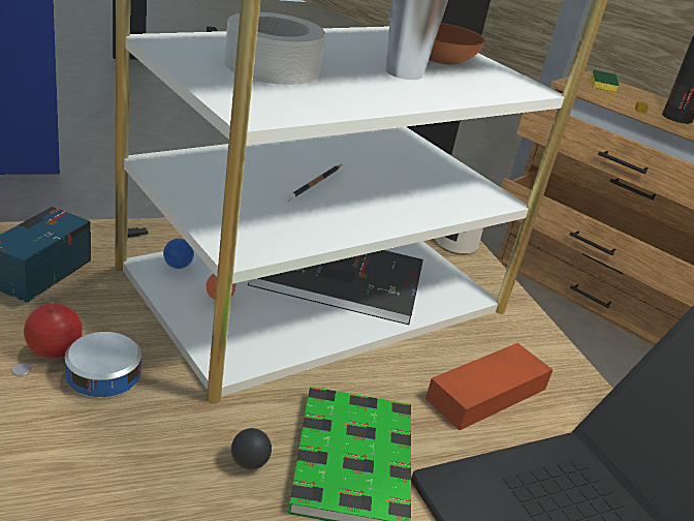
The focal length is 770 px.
**Along the viewing direction, how far away is the can at <102, 364>?**
86.3 cm

**closest to cam between the bowl at <453, 51> and the book at <353, 459>?**
the book

**Give me the depth of the block at <487, 385>.**
94.7 cm

